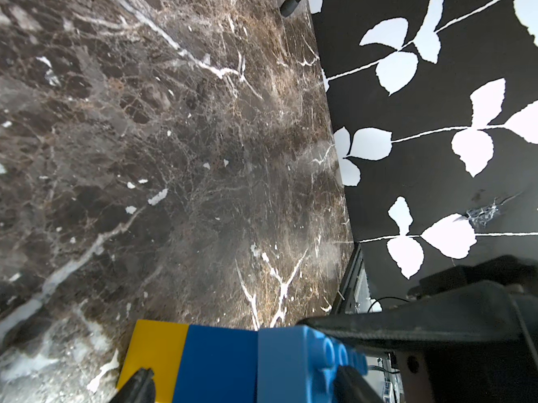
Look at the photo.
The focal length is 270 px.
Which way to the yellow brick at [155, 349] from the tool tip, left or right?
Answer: left
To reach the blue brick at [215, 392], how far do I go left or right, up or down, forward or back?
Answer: 0.4 inches to the left; 0.5 inches down; 0.1 inches forward
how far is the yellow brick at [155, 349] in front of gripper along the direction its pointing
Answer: 1.1 inches
